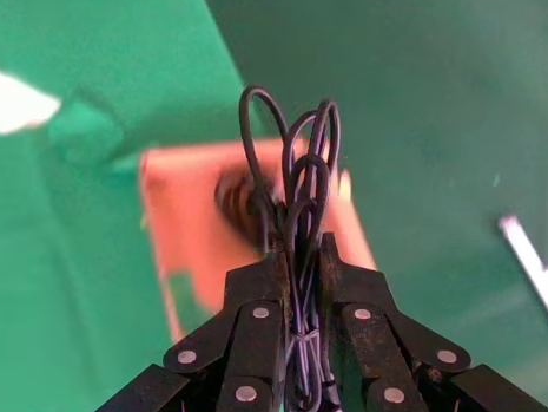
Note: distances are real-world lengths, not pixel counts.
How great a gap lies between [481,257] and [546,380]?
1.255ft

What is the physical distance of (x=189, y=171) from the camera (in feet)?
1.744

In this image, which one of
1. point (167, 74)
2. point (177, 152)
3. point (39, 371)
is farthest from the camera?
point (167, 74)

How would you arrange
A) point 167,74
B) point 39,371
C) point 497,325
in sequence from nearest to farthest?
1. point 39,371
2. point 167,74
3. point 497,325

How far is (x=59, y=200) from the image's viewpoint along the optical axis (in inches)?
19.04

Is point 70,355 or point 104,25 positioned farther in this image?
point 104,25

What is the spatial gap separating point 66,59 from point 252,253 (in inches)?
11.60

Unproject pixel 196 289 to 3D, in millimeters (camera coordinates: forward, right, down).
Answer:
(485, -74, 80)

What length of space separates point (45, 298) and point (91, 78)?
0.836ft

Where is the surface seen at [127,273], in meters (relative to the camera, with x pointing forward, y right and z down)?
(0.472, -0.136, 0.063)

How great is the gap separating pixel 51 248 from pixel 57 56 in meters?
0.229

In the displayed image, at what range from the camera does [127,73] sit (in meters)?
0.588

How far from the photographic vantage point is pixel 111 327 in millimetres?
442

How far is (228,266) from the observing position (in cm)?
50.9

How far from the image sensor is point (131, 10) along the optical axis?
25.16 inches

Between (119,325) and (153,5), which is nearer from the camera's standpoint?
(119,325)

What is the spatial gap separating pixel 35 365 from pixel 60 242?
112 mm

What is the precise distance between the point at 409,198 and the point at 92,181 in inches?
46.81

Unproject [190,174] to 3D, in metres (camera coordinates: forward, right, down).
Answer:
(0.536, -0.087, -0.032)

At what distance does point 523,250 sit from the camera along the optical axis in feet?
5.235

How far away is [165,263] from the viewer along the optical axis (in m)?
0.486

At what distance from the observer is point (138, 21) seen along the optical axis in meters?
0.633

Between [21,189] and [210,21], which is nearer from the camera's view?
[21,189]
